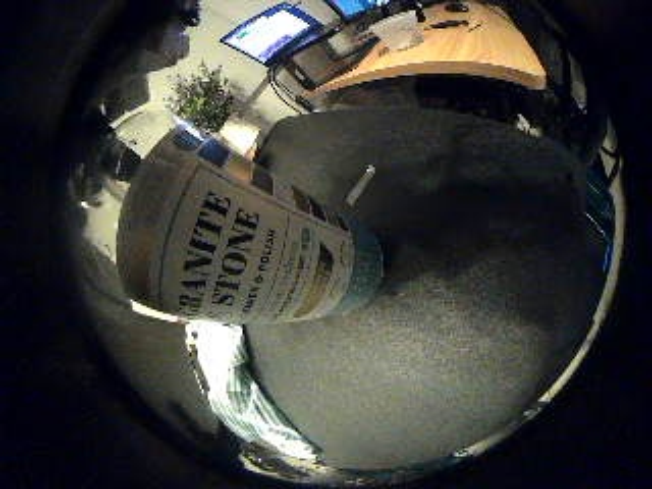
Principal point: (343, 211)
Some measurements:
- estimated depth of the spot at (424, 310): 0.08 m
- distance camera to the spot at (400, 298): 0.09 m
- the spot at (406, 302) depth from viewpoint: 0.09 m
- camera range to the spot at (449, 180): 0.10 m
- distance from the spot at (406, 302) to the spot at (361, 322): 0.04 m
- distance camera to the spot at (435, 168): 0.11 m
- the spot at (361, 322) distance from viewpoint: 0.10 m
